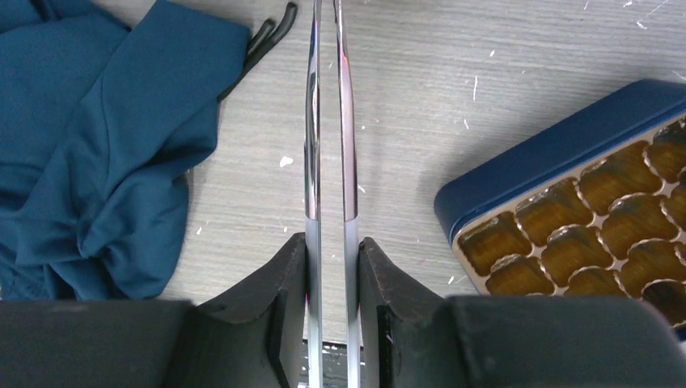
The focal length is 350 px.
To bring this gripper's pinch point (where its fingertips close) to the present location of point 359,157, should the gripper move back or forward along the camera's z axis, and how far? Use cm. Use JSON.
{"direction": "forward", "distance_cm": 13.0}

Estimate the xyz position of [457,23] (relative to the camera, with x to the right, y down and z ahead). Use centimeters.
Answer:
(8.1, -11.9, 23.6)

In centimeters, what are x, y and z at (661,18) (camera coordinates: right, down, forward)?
(21.2, -11.9, 22.9)

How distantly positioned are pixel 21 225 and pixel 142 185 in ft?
0.30

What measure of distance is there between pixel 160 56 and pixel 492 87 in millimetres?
229

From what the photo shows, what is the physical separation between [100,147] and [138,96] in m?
0.05

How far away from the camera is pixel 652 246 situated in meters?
0.25

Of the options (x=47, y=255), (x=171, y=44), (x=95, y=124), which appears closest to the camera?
(x=171, y=44)

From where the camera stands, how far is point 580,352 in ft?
0.10

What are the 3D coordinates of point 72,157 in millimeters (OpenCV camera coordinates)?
(-189, -29, 246)

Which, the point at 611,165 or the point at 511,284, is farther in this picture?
the point at 511,284

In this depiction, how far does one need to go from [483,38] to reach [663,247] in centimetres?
19.7

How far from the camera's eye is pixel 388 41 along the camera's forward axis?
243 millimetres

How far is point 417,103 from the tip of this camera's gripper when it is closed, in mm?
154

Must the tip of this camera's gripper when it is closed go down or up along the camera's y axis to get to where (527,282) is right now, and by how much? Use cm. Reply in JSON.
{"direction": "down", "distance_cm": 4.5}

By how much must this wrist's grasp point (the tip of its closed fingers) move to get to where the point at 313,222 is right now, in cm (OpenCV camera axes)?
(-0.6, -0.9, -1.9)

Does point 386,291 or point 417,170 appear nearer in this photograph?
point 386,291

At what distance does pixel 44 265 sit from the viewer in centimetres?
30.6

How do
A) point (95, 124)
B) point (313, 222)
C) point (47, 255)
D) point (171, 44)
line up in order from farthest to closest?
point (47, 255) → point (95, 124) → point (171, 44) → point (313, 222)

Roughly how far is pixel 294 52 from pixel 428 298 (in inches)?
8.59

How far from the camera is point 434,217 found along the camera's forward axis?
11.73 inches

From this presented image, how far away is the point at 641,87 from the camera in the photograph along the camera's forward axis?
0.23 metres

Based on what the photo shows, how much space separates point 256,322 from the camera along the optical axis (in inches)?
2.13

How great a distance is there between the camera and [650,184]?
0.23m

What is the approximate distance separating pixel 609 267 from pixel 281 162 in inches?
10.04

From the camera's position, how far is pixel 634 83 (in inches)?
9.53

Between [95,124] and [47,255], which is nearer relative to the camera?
[95,124]
